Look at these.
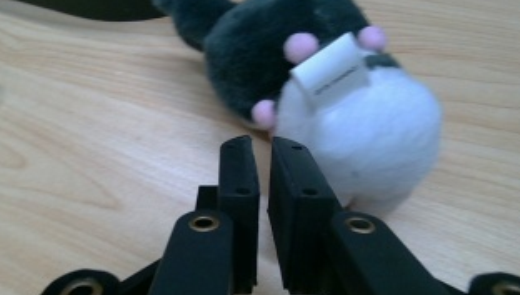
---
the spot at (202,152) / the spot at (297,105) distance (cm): 6.8
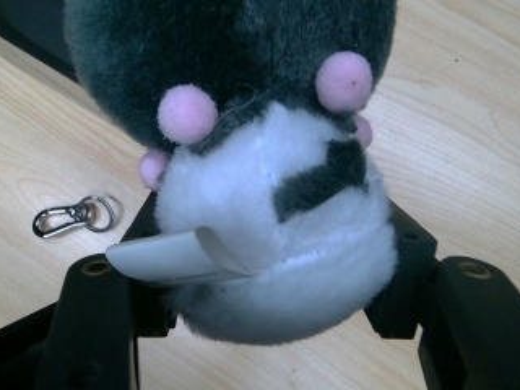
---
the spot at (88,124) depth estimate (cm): 26.8
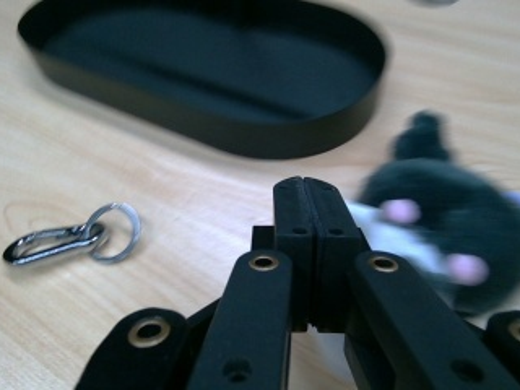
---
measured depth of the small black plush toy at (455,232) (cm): 13.2
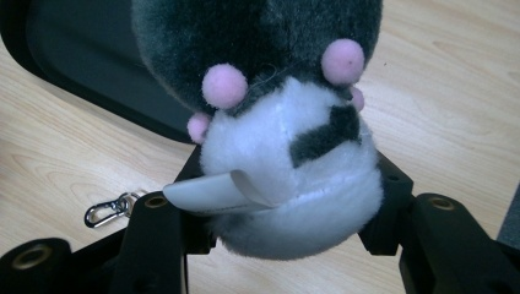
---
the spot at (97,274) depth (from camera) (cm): 6.3
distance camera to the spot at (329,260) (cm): 25.5
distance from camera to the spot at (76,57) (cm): 28.7
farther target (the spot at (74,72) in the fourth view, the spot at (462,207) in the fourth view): spot at (74,72) in the fourth view
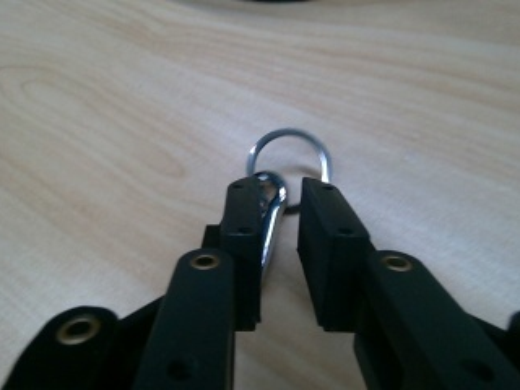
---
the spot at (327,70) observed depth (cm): 15.3
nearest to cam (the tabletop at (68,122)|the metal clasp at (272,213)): metal clasp
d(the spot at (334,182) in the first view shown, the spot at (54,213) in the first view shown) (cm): 10.6
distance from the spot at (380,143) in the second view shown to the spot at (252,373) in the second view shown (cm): 19.3
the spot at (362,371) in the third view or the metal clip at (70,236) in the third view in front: spot at (362,371) in the third view
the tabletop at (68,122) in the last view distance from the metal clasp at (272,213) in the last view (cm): 10.9
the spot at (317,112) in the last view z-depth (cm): 14.5
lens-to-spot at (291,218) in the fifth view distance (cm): 11.1
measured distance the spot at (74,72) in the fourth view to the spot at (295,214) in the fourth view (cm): 32.0
